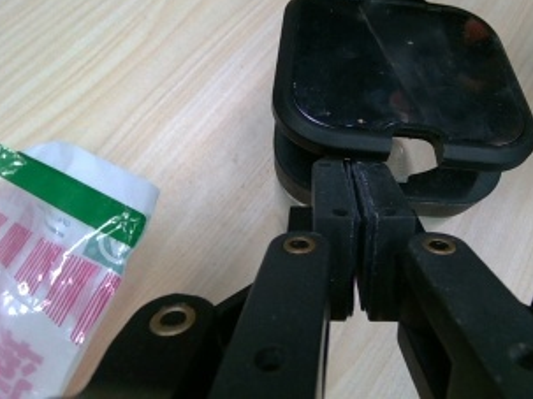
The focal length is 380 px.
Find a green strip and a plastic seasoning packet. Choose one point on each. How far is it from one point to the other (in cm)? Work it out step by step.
Green strip: at (118, 220), depth ≈ 13.2 cm
Plastic seasoning packet: at (51, 210), depth ≈ 13.3 cm
Offset across the image ≈ 2.5 cm
Depth offset = 13.3 − 13.2 = 0.1 cm
Distance = √(offset across the image² + depth offset²) = √(2.5² + 0.1²) = 2.5 cm
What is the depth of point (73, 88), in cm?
20.9
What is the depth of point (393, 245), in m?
0.082
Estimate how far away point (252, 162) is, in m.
0.204
